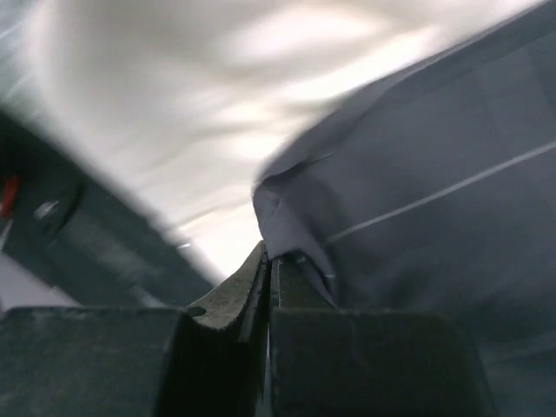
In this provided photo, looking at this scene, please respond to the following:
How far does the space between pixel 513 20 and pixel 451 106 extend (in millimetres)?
55

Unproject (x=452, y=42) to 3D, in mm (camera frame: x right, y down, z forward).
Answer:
(100, -98, 202)

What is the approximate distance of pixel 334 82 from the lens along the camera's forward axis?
0.733 feet

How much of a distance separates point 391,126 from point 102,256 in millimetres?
276

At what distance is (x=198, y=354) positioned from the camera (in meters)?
0.041

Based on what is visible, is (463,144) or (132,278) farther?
(132,278)

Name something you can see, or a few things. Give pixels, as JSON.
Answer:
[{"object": "pillow", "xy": [200, 104]}]

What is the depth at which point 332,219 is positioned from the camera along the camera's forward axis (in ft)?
0.716

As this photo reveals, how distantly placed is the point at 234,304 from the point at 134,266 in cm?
26.7

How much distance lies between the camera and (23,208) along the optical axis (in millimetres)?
326

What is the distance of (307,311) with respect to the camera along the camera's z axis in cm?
3.4

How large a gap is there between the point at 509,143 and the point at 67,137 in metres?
0.350

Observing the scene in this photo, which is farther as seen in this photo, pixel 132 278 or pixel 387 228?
pixel 132 278

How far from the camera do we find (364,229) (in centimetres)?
21.9

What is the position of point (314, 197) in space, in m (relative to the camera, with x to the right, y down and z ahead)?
(0.019, -0.006, 0.220)

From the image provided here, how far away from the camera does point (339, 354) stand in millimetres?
31

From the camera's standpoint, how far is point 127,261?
313mm

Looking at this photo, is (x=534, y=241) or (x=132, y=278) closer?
(x=534, y=241)
